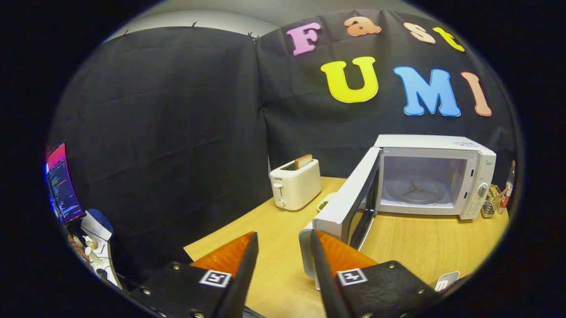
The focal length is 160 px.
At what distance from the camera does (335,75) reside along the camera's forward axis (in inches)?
30.17

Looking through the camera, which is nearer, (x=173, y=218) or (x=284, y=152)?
(x=173, y=218)

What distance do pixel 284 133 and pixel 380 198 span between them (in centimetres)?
74.4

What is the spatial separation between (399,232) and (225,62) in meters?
1.252

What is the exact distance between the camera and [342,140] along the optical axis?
83.7cm

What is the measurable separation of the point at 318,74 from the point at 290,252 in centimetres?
99.1

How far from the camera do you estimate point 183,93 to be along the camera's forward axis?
2.197ft

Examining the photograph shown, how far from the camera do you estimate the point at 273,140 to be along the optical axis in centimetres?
108.3

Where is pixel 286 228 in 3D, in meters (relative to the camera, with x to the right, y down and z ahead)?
(0.011, 0.254, 0.474)

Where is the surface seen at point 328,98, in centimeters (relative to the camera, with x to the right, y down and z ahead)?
(25.1, -39.1, 83.1)

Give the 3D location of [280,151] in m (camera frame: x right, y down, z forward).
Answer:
(-0.018, -0.055, 1.076)

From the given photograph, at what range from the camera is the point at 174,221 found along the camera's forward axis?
651 mm

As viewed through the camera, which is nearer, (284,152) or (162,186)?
(162,186)

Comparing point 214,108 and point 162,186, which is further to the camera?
point 214,108

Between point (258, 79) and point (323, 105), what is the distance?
1.648 feet

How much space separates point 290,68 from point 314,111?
377mm

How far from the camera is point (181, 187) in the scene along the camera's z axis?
0.697 meters

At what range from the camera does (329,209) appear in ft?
0.550

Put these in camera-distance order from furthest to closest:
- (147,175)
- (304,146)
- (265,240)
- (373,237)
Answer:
(304,146), (147,175), (265,240), (373,237)

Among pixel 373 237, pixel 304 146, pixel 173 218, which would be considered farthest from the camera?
pixel 304 146

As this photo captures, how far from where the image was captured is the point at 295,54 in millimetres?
862

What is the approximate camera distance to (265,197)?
1.075 metres

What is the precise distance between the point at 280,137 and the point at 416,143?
805mm
